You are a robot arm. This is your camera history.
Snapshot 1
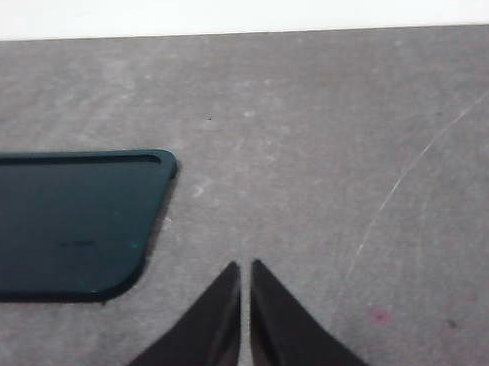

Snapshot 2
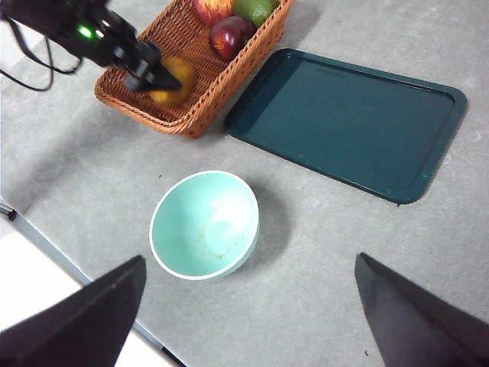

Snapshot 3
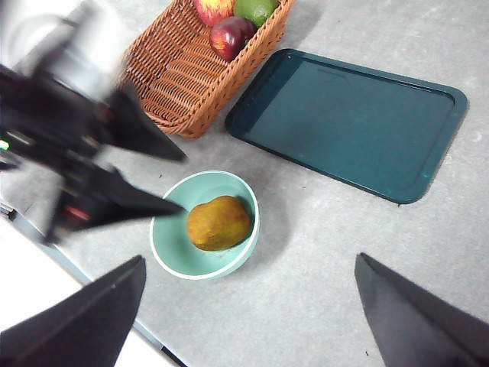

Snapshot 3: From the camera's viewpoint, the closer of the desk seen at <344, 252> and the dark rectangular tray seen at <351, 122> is the desk.
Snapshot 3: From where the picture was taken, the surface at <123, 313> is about 10 centimetres away.
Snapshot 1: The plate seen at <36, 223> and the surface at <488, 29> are 63 centimetres apart.
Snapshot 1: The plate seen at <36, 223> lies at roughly 33 centimetres from the camera.
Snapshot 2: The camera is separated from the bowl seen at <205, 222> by 41 centimetres.
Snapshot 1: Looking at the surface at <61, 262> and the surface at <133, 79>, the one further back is the surface at <133, 79>.
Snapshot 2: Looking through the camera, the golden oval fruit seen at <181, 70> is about 49 centimetres away.
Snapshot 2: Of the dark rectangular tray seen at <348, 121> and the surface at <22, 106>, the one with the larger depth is the surface at <22, 106>.
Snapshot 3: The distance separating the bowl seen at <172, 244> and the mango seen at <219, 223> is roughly 6 centimetres.
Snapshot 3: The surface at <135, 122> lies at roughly 30 centimetres from the camera.
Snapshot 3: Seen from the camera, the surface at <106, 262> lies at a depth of 43 centimetres.
